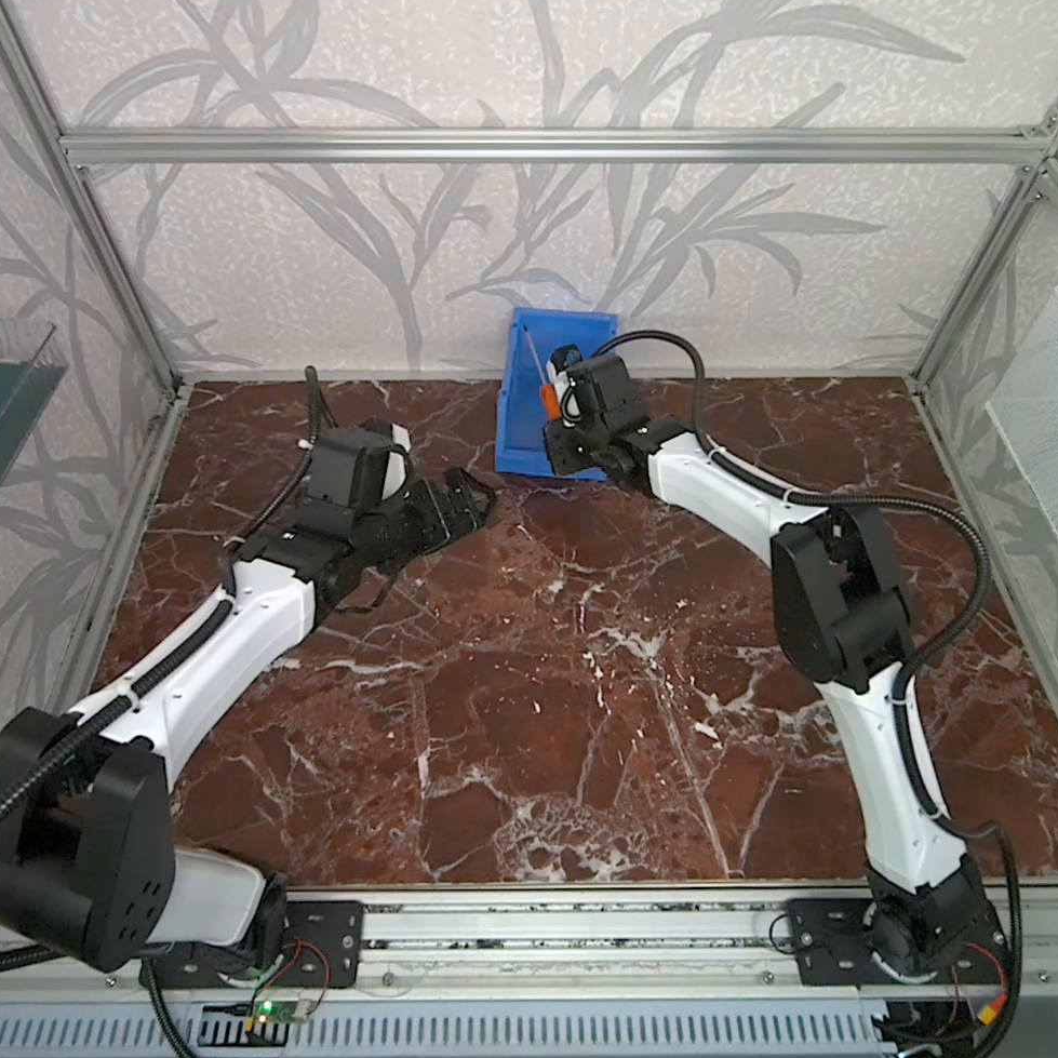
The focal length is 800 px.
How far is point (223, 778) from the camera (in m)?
0.855
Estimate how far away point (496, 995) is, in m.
0.730
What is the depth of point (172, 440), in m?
1.181
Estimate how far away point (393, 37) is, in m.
0.887
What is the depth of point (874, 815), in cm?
65.7
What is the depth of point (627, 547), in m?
1.042
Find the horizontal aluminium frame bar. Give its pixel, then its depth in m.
(77, 146), 0.955 m
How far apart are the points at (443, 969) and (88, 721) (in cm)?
48.1
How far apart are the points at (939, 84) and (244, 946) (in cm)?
113.1
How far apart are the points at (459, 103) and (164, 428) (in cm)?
66.8
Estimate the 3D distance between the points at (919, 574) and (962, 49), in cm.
62.9
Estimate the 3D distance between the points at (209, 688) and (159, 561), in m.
0.602
